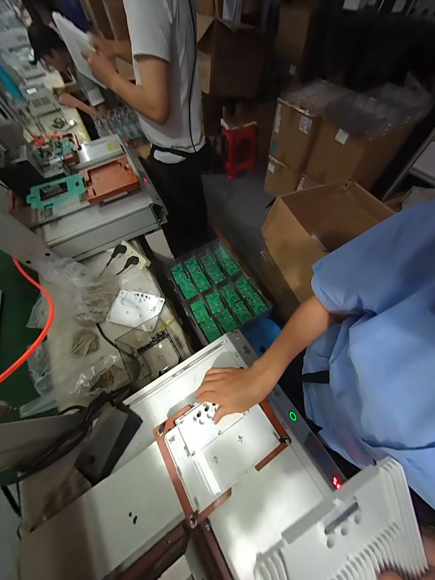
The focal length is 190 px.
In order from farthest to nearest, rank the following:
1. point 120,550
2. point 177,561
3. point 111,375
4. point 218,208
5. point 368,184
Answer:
1. point 218,208
2. point 368,184
3. point 111,375
4. point 120,550
5. point 177,561

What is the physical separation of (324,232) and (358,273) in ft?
3.356

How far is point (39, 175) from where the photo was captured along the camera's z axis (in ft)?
2.364

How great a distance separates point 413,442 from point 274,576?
17.4 cm

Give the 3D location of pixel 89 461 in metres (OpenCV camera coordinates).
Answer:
(-0.272, 0.364, 0.410)

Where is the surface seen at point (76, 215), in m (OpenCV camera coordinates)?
(-0.544, -0.290, 0.749)

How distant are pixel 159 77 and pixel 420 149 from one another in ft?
5.184

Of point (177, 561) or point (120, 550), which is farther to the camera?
point (120, 550)

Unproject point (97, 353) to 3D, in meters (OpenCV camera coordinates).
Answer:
(-0.402, 0.213, 0.647)

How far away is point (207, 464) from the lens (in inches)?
13.89

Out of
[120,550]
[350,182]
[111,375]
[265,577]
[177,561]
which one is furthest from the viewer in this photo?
[350,182]

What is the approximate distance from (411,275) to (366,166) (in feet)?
4.807

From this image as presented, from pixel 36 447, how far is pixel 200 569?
0.350 m

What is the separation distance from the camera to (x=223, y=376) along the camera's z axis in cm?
37.7

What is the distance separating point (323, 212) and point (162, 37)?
926 mm

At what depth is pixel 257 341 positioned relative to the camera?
0.936 m

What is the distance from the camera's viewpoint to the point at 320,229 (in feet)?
3.651

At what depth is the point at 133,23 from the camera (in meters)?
0.555

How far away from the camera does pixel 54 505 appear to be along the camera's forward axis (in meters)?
0.387

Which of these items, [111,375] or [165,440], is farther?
[111,375]

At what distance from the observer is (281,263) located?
2.702 ft

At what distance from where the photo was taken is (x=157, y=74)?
58.2cm
